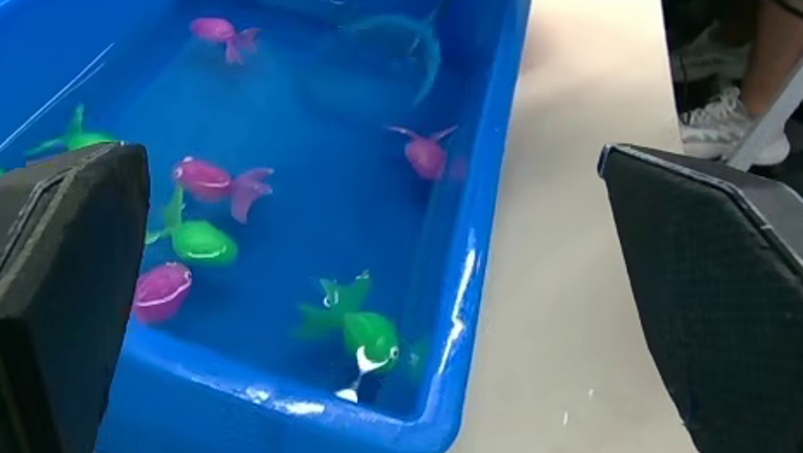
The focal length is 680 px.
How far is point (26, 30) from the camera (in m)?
0.254
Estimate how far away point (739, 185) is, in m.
0.072
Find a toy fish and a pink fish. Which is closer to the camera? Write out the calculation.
Toy fish: pixel (201, 242), depth ≈ 24.4 cm
Pink fish: pixel (209, 182), depth ≈ 27.5 cm
Comparison: 24.4 < 27.5
Closer to the camera: toy fish
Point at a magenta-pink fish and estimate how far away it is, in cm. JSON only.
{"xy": [163, 289], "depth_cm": 22.9}
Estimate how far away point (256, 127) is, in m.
0.321
